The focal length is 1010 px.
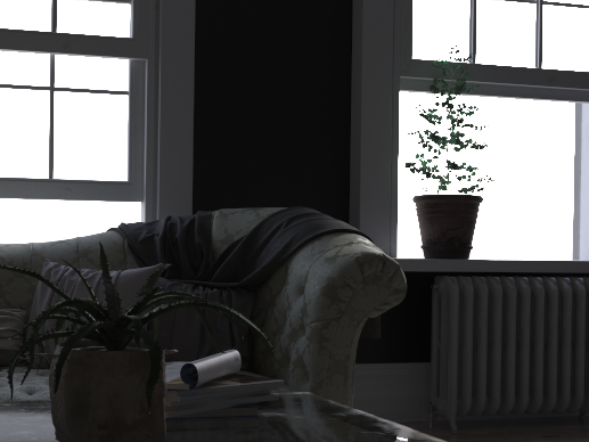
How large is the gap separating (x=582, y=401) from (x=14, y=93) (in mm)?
3447

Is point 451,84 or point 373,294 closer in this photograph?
point 373,294

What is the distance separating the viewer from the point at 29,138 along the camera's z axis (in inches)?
194

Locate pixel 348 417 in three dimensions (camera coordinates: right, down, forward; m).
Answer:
(0.12, 0.45, 2.30)

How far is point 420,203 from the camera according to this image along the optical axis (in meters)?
5.56

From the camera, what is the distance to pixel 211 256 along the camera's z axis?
446 centimetres

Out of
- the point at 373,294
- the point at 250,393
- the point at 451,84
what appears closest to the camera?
the point at 250,393

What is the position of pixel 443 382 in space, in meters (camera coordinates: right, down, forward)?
(0.79, 0.86, 5.47)

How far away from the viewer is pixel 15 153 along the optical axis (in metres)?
4.90

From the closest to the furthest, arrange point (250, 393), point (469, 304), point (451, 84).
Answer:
point (250, 393) → point (469, 304) → point (451, 84)

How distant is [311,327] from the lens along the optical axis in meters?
3.76

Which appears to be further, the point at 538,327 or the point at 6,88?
the point at 538,327

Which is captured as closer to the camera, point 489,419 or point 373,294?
point 373,294

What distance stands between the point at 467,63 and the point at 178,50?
1676 millimetres

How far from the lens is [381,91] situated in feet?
18.1

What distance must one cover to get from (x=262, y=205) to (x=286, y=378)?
1611 mm

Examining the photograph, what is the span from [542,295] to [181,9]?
2.45m

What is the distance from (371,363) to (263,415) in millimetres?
3382

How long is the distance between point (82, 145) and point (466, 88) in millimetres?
2201

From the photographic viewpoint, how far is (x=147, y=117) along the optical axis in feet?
16.7

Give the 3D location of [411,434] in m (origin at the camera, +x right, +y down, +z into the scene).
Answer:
(0.24, 0.44, 2.11)

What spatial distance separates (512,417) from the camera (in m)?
5.90

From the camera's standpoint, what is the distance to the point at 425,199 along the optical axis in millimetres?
5510
